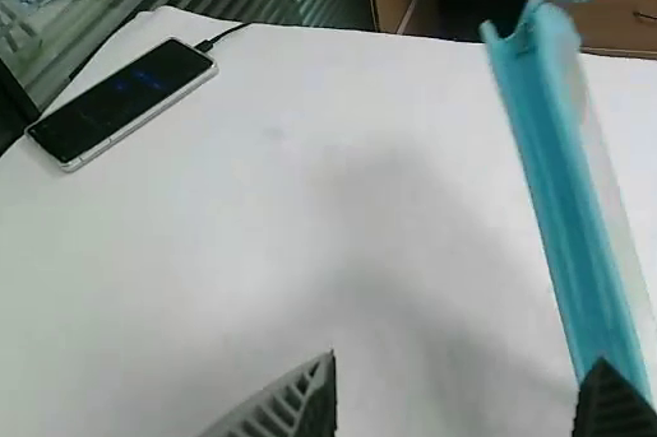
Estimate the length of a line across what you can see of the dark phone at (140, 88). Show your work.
True size: about 17.2 cm
Endpoints: (46, 152), (199, 50)
Size in the image = sqrt((199 - 46)^2 + (152 - 50)^2) = 184 px
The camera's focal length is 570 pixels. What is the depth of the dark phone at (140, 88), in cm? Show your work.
Depth = focal length * true size / size in the image = 570 * 17.2 / 184 = 53.3 cm
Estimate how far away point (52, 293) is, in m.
0.42
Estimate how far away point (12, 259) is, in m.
0.44
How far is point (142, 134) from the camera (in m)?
0.51
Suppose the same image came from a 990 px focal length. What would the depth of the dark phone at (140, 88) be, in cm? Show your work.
Depth = focal length * true size / size in the image = 990 * 17.2 / 184 = 92.5 cm
